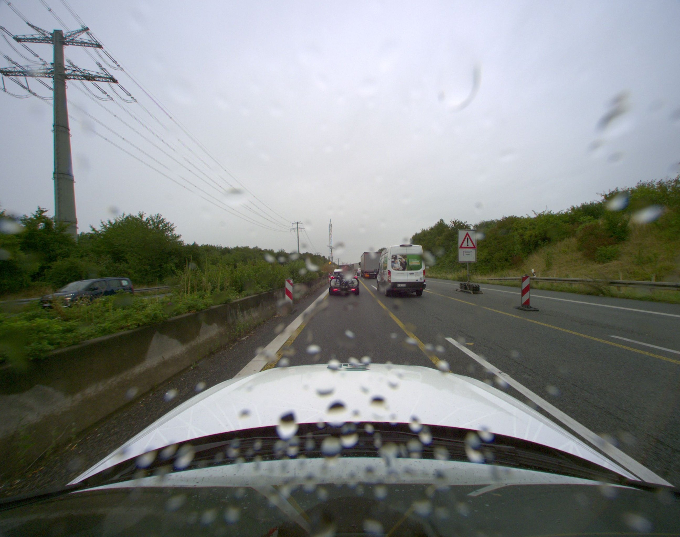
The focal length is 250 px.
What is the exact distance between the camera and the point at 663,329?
5.87 meters

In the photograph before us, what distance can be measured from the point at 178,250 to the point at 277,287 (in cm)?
3354

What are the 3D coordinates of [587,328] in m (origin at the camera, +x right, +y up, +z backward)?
(5.77, -1.45, -6.04)

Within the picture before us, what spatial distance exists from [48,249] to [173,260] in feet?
36.2

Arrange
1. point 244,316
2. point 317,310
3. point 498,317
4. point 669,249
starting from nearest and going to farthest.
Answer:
1. point 244,316
2. point 498,317
3. point 317,310
4. point 669,249

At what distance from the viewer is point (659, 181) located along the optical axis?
867 inches

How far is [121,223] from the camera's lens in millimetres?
33707

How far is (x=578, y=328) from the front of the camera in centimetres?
616

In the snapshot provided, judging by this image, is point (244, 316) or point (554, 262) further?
point (554, 262)

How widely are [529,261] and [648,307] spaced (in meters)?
15.3

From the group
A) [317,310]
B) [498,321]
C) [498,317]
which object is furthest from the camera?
[317,310]

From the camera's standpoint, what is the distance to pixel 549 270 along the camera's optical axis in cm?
2213

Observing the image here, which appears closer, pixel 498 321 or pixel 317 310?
pixel 498 321

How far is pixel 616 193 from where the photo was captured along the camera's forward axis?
1131 inches

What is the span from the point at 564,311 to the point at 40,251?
137 feet

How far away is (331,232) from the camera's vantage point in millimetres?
56741

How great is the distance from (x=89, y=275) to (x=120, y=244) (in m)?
12.0

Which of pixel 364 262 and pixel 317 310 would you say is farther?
pixel 364 262

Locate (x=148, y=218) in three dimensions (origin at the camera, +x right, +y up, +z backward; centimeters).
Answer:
(-2423, 599, -3148)

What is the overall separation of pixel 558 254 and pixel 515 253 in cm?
346

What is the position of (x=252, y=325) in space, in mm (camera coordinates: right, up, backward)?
(-2298, -1431, -6310)

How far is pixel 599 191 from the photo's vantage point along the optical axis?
30071mm

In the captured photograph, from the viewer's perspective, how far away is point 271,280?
358 inches
